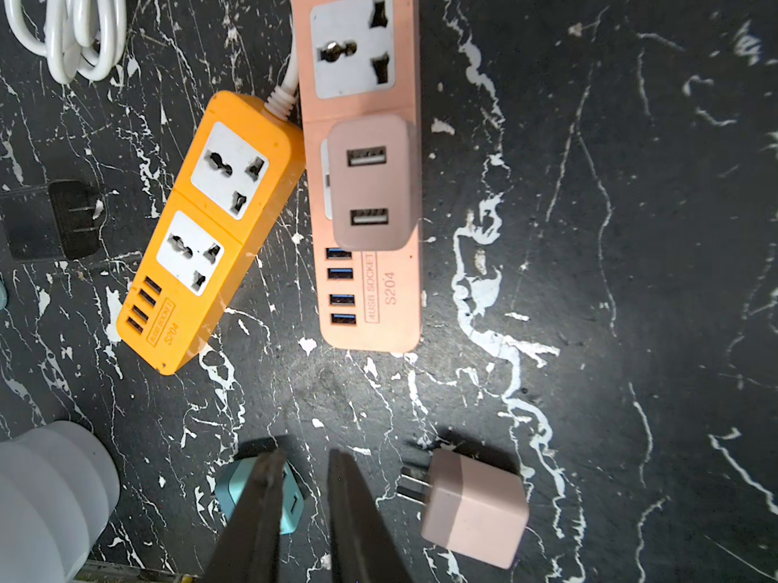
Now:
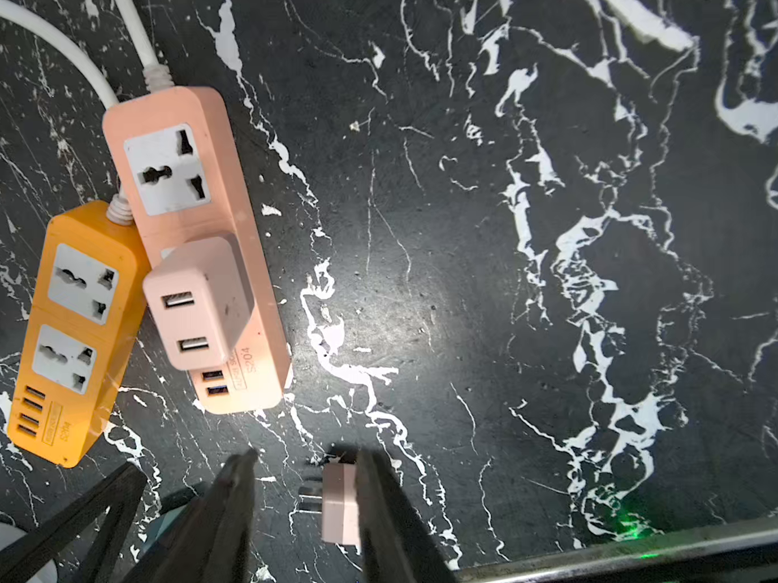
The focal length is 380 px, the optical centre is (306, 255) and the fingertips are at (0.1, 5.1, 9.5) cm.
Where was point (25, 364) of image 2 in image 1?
[150, 253]
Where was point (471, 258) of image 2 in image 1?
[702, 219]
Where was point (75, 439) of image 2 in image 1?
[178, 345]
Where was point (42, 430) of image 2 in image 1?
[149, 327]
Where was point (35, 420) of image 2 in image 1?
[145, 316]
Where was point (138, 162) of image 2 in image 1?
[321, 34]
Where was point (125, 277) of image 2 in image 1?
[275, 167]
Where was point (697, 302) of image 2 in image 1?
out of view
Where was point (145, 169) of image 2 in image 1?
[326, 44]
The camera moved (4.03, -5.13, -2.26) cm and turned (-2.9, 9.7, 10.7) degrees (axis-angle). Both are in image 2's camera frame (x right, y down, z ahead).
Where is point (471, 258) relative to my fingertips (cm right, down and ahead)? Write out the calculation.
Match in image 1: (702, 219)
Lens distortion: small
With the camera's turn undone = (702, 219) rotated by (2.9, -9.7, -10.7) degrees = (577, 148)
Parallax in y = 148 − 258 = -110 px
Pixels from centre = 148 − 255 = -107 px
Depth = (focal length × move down − pixels from centre × move ahead) ÷ parallax = (380 × (-5.13) − (-107) × (-2.26)) ÷ (-110) = (-1949.4 − 241.82) ÷ (-110) = -2191.22 ÷ (-110) = 19.9 cm
Right of the camera = (x − centre x) × depth ÷ focal length = (471 − 306) × 19.9 ÷ 380 = 8.6 cm
Down from the camera = (y − centre y) × depth ÷ focal length = (258 − 255) × 19.9 ÷ 380 = 0.2 cm
Offset = (right, down, depth) − fingertips = (8.6, 0.2, 19.9) − (0.1, 5.1, 9.5) = (8.5, -4.9, 10.4) cm
Between the fingers? no
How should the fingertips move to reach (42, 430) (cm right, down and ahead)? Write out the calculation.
Match in image 1: (149, 327)
Lens distortion: small, but non-square pixels can throw off triangulation
Depth ≈ 23.5 cm
Right of the camera ≈ -16.3 cm
Down from the camera ≈ 10.1 cm
Offset = (right, down, depth) − fingertips = (-16.3, 10.1, 23.5) − (0.1, 5.1, 9.5) = (-16.4, 5.0, 14.0) cm
Between the fingers? no
